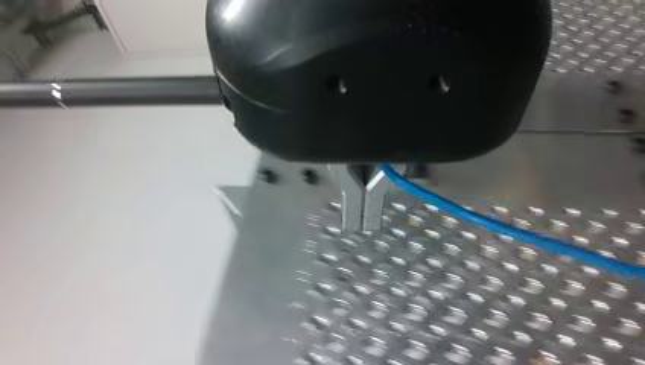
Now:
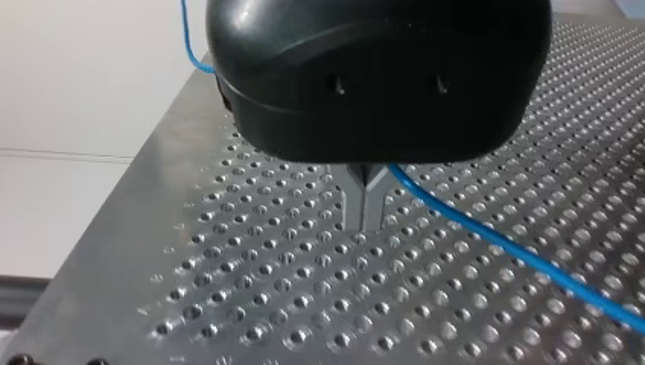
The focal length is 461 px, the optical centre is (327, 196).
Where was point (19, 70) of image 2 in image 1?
out of view
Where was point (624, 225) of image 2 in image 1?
out of view
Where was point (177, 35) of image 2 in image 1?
out of view
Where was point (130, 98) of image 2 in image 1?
out of view
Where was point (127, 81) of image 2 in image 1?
out of view
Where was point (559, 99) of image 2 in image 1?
out of view
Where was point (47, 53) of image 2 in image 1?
out of view
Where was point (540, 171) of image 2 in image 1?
out of view
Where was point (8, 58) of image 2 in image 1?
out of view
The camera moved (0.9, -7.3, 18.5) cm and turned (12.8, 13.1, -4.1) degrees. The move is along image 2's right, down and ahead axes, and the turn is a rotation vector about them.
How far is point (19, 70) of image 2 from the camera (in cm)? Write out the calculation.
Match in image 1: out of view, so can't triangulate
Depth: about 130.3 cm
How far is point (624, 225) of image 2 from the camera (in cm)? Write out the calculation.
Match in image 1: out of view, so can't triangulate
Depth: about 29.8 cm
